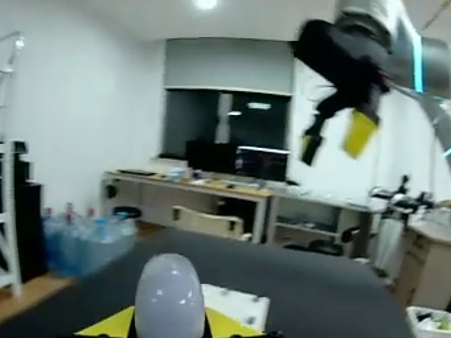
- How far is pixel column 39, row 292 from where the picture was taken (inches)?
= 55.1
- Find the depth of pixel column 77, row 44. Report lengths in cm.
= 215.4
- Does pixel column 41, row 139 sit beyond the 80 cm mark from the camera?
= Yes
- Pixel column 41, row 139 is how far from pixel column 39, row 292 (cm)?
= 123.8
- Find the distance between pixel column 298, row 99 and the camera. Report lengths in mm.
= 3037
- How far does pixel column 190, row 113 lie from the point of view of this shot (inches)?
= 133.4
